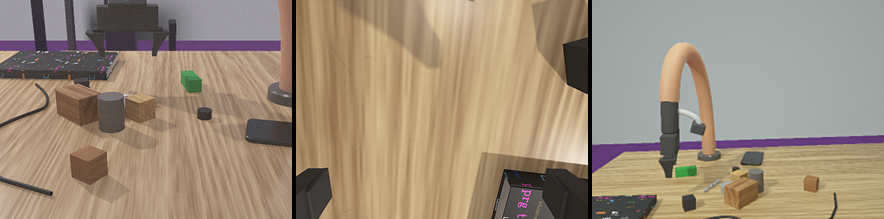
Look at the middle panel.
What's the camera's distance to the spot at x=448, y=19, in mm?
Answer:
Maybe 142 mm.
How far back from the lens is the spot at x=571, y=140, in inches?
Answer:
Somewhere near 6.6 in.
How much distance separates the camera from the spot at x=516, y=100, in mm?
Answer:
159 mm or so.
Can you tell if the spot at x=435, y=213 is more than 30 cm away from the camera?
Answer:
no
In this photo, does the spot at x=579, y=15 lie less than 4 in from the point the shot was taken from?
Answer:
no
